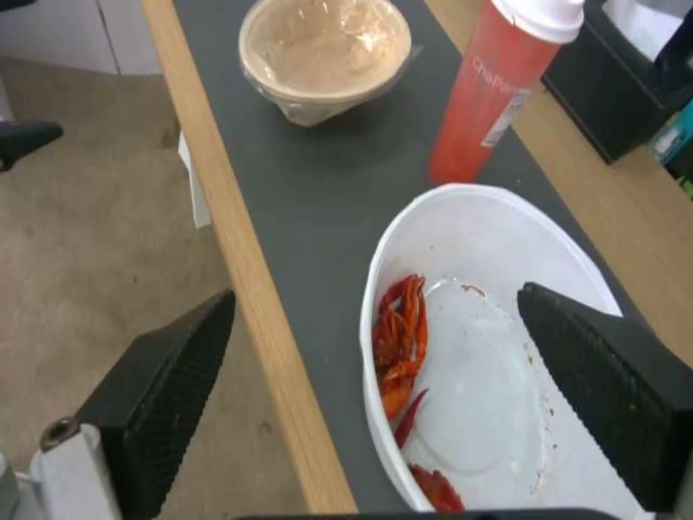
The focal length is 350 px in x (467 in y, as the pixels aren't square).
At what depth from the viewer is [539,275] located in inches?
13.54

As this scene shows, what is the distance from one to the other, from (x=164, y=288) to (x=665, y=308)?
1171 mm

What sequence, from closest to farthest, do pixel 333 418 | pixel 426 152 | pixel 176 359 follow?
pixel 176 359
pixel 333 418
pixel 426 152

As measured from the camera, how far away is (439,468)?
308mm

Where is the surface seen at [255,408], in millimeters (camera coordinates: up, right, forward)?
(-334, -283, 1068)

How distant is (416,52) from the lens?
41.8 centimetres

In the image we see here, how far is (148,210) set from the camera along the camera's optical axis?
1163mm

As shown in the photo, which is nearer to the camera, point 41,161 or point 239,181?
point 239,181

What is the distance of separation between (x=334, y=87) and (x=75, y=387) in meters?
0.975

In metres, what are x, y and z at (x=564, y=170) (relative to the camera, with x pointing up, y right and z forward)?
(0.103, 0.319, 0.513)

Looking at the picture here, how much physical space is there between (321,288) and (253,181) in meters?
0.119

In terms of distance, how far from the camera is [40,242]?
1053mm

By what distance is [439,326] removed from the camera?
0.360 m

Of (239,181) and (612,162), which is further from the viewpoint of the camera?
(612,162)

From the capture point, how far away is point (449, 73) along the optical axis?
1.762ft

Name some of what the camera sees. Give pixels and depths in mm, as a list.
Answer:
- red drink cup (499,94): 330 mm
- wide white plastic bowl (491,360): 360 mm
- tan paper bowl (325,55): 450 mm

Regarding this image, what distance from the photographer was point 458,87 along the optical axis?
0.361m

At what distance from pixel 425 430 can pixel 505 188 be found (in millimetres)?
280
